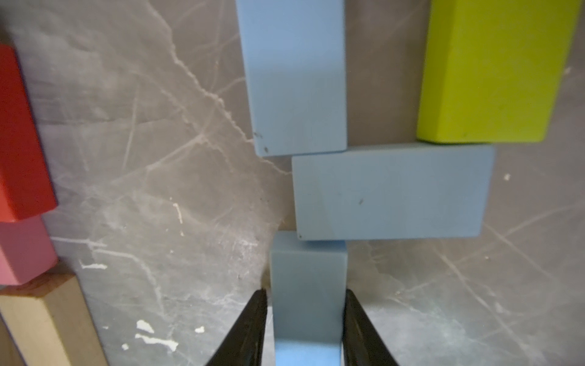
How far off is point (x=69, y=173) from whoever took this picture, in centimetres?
8.3 cm or so.

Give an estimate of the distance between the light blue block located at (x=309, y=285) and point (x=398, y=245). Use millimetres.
It's about 40 mm.

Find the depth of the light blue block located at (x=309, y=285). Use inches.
Looks like 3.0 in.

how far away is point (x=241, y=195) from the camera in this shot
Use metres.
Approximately 0.083 m.

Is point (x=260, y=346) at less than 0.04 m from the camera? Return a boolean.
false

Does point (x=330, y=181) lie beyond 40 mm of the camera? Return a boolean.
true

